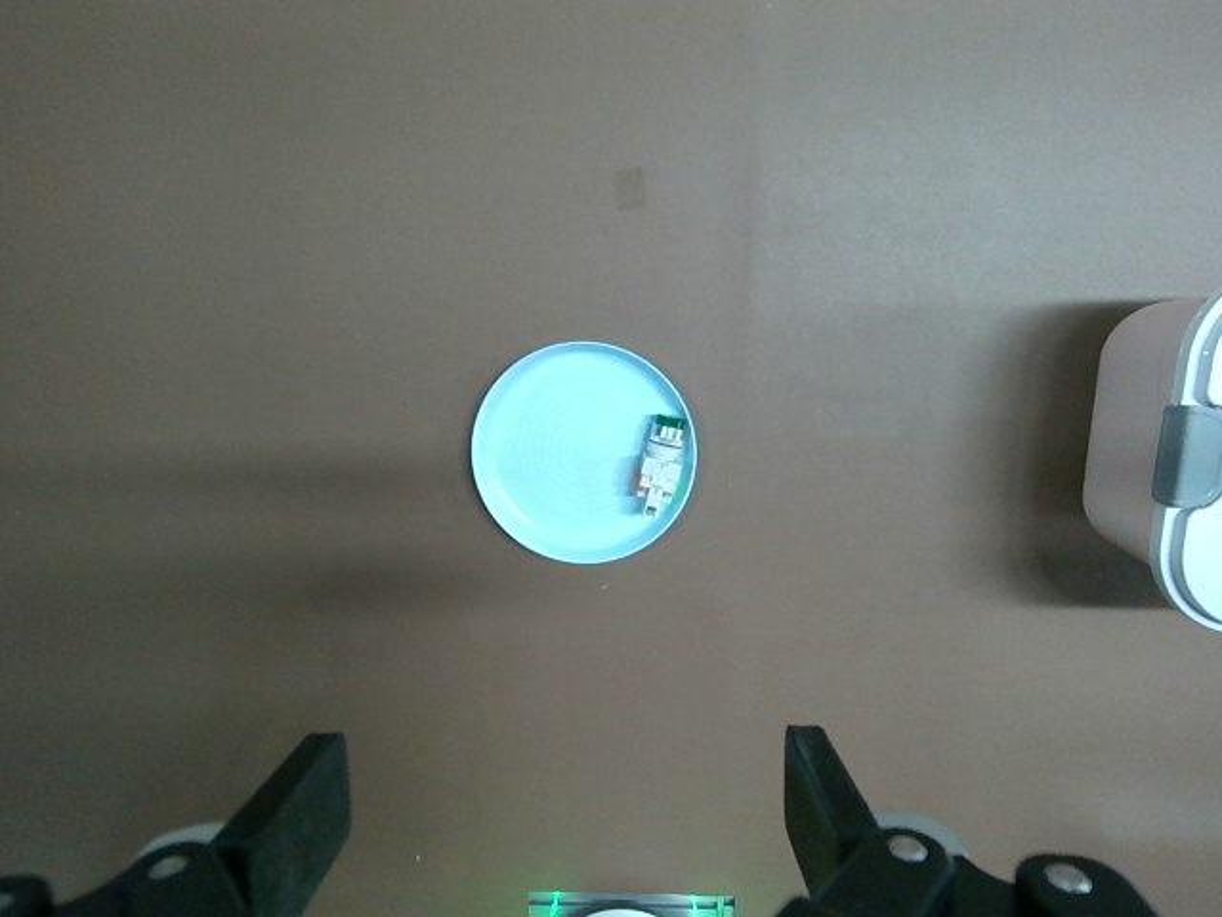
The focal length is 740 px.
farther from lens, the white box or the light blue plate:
The light blue plate
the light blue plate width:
7.4 inches
